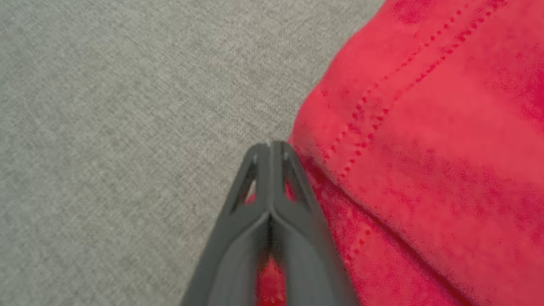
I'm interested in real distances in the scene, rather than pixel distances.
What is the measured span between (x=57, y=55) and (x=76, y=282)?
0.310 feet

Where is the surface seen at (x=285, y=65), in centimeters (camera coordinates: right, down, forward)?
(0.5, -3.2, 13.8)

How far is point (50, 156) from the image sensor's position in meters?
0.131

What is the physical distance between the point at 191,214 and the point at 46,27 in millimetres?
118

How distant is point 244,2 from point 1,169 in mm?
111

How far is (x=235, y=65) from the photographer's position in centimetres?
14.0

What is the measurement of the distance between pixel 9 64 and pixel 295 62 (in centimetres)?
12.1

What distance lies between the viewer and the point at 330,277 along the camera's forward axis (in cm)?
6.7

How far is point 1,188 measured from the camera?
129 mm

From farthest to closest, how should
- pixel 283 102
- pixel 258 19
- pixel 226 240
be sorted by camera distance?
pixel 258 19, pixel 283 102, pixel 226 240

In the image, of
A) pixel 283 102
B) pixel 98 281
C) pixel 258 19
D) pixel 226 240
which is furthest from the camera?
pixel 258 19

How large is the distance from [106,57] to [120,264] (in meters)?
0.083

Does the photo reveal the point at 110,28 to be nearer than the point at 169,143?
No

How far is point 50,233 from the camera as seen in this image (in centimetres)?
11.8

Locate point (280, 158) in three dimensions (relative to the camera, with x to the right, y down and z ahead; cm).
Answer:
(0.2, 0.1, 9.5)

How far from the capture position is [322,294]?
0.065 meters

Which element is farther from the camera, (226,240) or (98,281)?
(98,281)

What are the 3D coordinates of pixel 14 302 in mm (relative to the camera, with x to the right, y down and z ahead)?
(-74, 43, 111)

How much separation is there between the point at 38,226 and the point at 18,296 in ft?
0.067

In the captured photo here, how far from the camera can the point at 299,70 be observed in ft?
0.446

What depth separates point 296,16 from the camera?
0.150m

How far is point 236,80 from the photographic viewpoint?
13.7 cm
